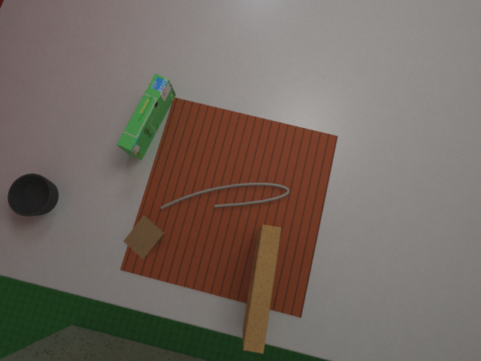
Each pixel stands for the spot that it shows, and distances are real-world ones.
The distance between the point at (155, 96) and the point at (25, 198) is 27.5 cm.
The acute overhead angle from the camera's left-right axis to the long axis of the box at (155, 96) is 66 degrees.
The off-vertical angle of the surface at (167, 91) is 1 degree.
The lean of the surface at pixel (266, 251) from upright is 90 degrees.
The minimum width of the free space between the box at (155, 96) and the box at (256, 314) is 22.9 cm.
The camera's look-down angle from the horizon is 79 degrees.
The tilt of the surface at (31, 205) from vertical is 90 degrees.
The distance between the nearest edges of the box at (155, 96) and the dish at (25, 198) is 12.7 cm.
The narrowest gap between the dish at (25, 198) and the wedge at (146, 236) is 12.9 cm.
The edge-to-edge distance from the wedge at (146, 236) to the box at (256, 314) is 14.8 cm.
